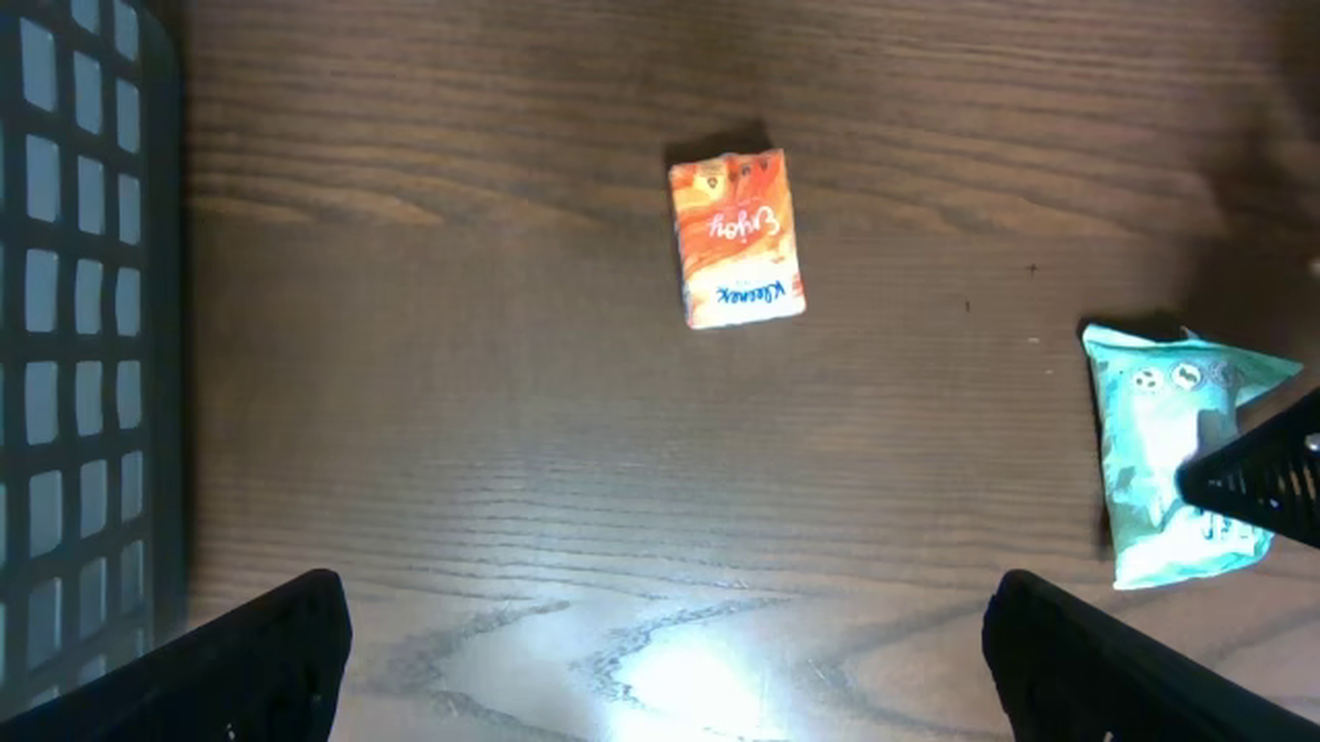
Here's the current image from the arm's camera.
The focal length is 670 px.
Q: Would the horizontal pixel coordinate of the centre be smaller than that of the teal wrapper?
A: Yes
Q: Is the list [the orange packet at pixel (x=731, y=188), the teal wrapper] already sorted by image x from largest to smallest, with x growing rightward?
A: No
